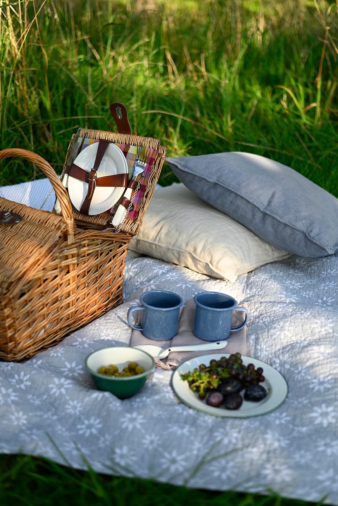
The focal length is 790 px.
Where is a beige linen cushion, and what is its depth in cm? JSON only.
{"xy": [199, 235], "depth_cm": 211.2}
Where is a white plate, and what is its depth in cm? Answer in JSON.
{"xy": [247, 406], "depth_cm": 160.5}
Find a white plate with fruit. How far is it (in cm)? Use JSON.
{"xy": [229, 385], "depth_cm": 160.7}
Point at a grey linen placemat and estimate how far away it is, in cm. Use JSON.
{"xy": [191, 339], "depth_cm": 181.9}
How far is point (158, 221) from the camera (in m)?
2.221
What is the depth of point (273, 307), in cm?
196.1
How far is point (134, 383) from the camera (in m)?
1.613
